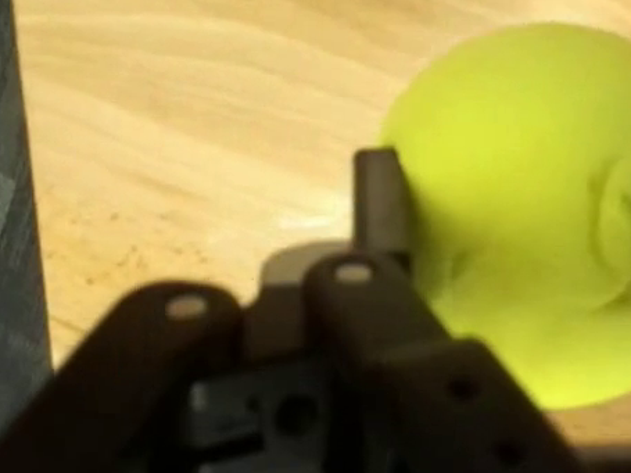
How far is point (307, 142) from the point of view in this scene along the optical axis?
264 mm

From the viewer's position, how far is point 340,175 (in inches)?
10.45

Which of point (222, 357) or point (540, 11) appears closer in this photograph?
point (222, 357)

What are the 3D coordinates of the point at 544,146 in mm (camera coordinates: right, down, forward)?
(34, -13, 148)

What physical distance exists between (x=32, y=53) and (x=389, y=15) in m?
0.11

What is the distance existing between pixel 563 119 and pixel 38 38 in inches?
7.15

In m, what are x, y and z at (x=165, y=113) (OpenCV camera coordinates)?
(-0.041, -0.034, 0.282)

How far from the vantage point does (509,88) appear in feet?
0.50

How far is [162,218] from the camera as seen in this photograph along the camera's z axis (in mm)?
309

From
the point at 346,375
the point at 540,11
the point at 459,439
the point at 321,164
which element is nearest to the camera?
the point at 459,439

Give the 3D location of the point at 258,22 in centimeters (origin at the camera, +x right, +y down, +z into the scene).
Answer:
(-1.4, -5.2, 24.7)

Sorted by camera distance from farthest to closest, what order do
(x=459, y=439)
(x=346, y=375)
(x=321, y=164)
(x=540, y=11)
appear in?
(x=321, y=164) → (x=540, y=11) → (x=346, y=375) → (x=459, y=439)

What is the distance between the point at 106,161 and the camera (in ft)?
1.00

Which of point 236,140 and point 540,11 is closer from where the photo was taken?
point 540,11

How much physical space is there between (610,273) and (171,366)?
7.0 centimetres

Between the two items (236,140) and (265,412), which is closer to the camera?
(265,412)

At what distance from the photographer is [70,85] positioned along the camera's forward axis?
0.958 feet

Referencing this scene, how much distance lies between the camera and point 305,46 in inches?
9.67

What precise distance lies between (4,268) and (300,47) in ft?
5.56

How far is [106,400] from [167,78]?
7.01 inches

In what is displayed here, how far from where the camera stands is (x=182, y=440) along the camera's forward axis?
0.11 meters

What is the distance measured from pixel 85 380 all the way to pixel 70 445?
1.1 centimetres

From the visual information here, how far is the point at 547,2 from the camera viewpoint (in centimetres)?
20.9
